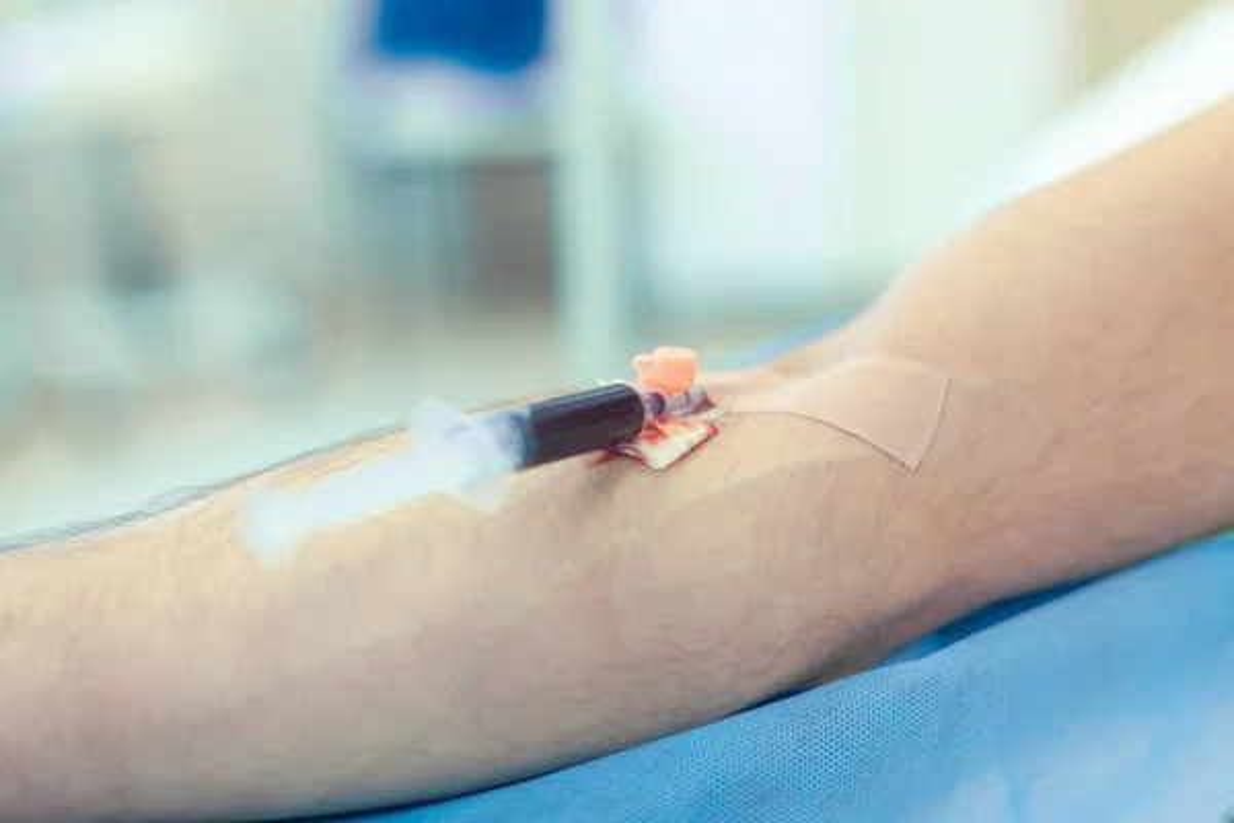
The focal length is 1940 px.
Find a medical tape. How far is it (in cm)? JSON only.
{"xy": [860, 402], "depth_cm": 58.0}
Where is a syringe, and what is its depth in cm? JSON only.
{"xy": [463, 457], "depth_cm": 47.1}
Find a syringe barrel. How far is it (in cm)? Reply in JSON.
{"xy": [578, 424], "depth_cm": 49.4}
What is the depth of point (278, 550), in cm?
52.7
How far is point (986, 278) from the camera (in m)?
0.613
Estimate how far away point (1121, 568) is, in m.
0.607
